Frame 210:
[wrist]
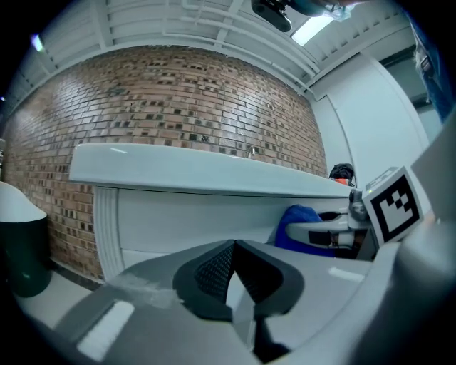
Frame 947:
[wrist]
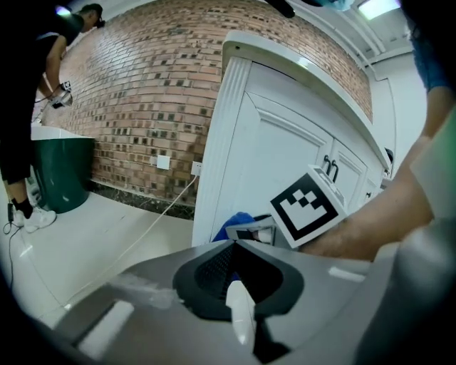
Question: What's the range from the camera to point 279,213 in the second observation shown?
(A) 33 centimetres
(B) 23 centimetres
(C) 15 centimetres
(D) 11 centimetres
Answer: D

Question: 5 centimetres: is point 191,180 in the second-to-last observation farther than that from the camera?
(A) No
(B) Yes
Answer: B

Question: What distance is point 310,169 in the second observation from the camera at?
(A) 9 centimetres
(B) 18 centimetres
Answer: A

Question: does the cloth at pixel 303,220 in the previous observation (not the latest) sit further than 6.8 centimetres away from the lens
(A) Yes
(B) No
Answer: A

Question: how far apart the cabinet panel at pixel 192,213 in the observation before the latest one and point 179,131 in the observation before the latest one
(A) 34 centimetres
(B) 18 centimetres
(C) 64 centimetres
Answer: C

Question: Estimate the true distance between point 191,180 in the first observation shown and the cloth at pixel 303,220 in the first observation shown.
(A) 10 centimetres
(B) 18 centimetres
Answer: B

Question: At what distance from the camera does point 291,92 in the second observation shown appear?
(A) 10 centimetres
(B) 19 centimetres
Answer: B

